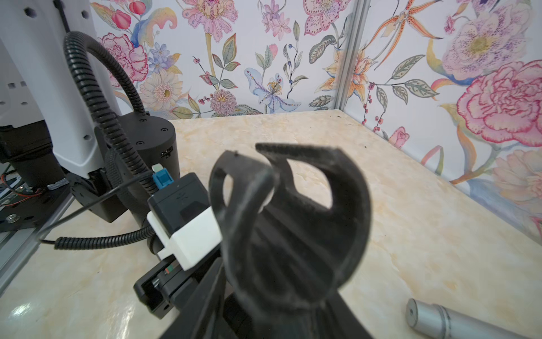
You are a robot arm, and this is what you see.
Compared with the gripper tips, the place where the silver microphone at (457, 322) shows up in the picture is lower.
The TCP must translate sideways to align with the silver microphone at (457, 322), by 7.2 inches to the right.
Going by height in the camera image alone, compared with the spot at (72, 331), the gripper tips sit higher.
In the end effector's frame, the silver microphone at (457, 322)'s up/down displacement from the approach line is 4.7 inches down.
